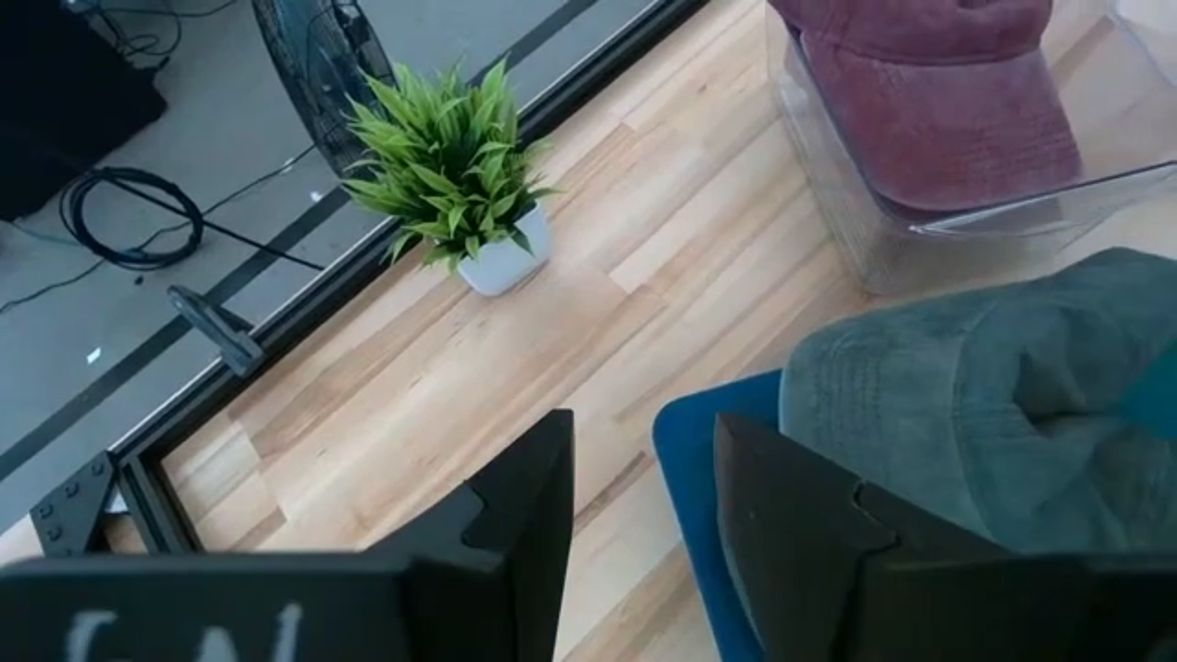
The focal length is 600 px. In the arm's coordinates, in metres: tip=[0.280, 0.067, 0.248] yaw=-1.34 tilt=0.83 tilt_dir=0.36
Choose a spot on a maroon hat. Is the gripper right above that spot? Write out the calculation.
Maroon hat: at (925, 65)
Going straight down, the gripper lands at: (676, 576)
Offset right in the picture ≈ 0.149 m
Offset up in the picture ≈ 0.238 m
Picture right, in the arm's axes = (cos(yaw), sin(yaw)) = (cos(-1.34), sin(-1.34)) = (0.229, -0.973)
Picture up, in the arm's axes = (-sin(yaw), cos(yaw)) = (0.973, 0.229)
Move = offset right × picture right + offset up × picture up = 0.149 × (0.229, -0.973) + 0.238 × (0.973, 0.229) = (0.266, -0.090) m
Target = tip + move = (0.280, 0.067) + (0.266, -0.090) = (0.546, -0.023) m
Length of the move = √(0.266² + (-0.090)²) = 0.281 m
Lined up (within 0.02 m)? 0.281 ≥ 0.02, so no
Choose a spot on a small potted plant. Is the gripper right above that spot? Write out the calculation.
Small potted plant: at (447, 181)
Going straight down, the gripper lands at: (676, 576)
Offset right in the picture ≈ -0.110 m
Offset up in the picture ≈ 0.192 m
Picture right, in the arm's axes = (cos(yaw), sin(yaw)) = (cos(-1.34), sin(-1.34)) = (0.229, -0.973)
Picture up, in the arm's axes = (-sin(yaw), cos(yaw)) = (0.973, 0.229)
Move = offset right × picture right + offset up × picture up = -0.110 × (0.229, -0.973) + 0.192 × (0.973, 0.229) = (0.162, 0.151) m
Target = tip + move = (0.280, 0.067) + (0.162, 0.151) = (0.442, 0.218) m
Length of the move = √(0.162² + 0.151²) = 0.221 m
Lined up (within 0.02 m)? 0.221 ≥ 0.02, so no
